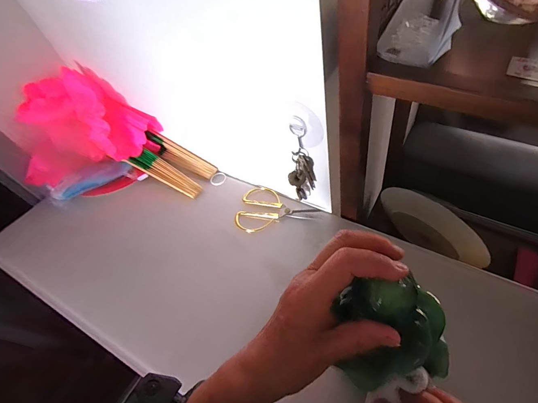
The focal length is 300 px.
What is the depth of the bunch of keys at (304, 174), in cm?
48.1
